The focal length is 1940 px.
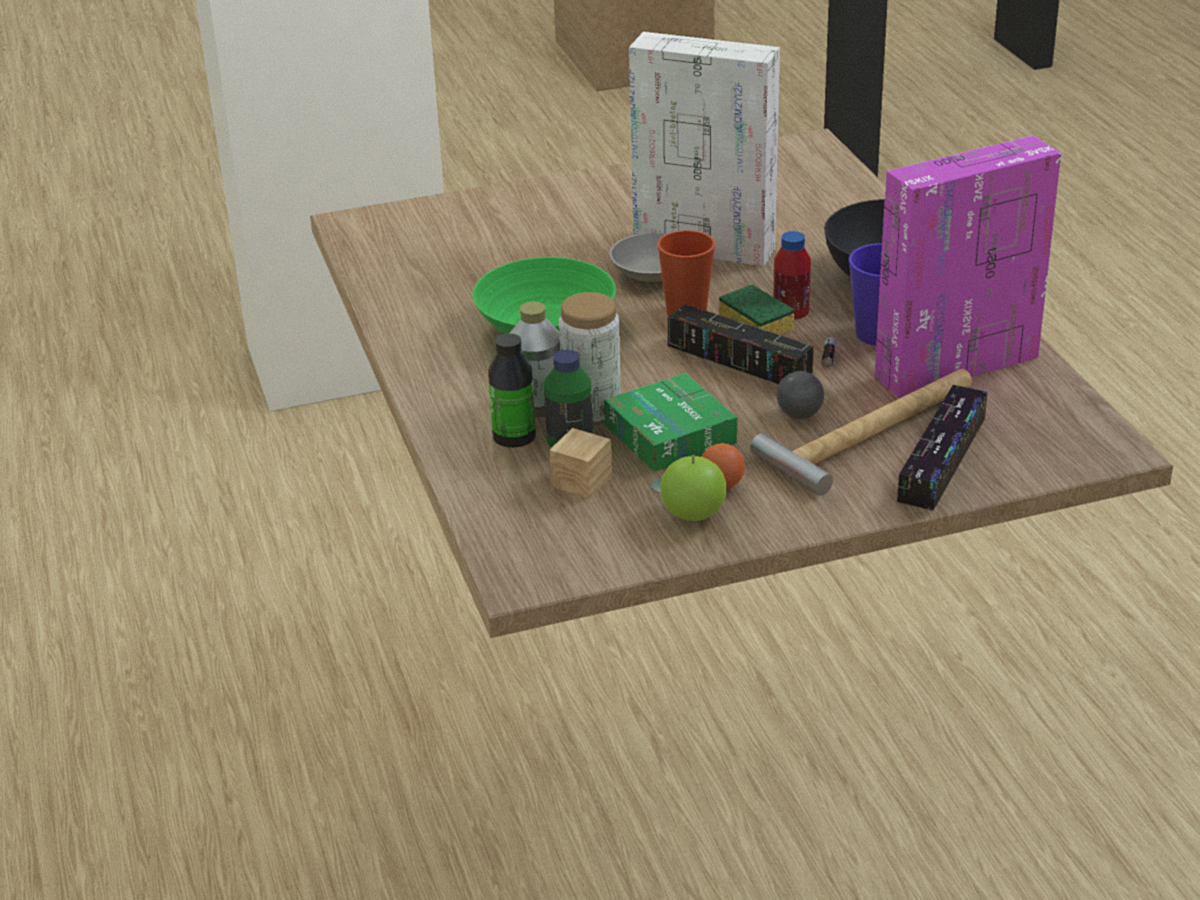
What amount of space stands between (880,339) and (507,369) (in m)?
0.464

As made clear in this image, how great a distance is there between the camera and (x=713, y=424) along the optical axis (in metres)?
2.245

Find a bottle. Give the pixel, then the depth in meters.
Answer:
(511,394), 2.243 meters

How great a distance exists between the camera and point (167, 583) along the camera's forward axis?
11.533 ft

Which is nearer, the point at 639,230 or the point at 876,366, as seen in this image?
the point at 876,366

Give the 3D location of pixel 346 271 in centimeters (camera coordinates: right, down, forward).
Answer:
(-34.7, -24.4, 265.7)

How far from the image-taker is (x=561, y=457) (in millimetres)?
2184

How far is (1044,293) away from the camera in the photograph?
2.365m

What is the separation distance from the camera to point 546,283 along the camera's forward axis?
8.409 feet

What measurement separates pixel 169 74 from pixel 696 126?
327.8 centimetres

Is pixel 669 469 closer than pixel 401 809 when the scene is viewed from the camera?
Yes

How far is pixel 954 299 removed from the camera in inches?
90.80

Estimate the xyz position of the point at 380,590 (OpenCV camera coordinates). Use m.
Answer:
(-0.393, 0.252, 3.480)

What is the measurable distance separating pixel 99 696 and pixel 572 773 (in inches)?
32.44

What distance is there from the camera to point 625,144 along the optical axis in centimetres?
500.5

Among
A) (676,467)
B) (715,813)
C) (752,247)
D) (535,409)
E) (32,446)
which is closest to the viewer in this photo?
(676,467)

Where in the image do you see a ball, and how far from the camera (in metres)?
(727, 462), 2.168 metres

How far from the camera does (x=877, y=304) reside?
7.909 ft

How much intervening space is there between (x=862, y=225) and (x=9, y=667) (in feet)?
5.501
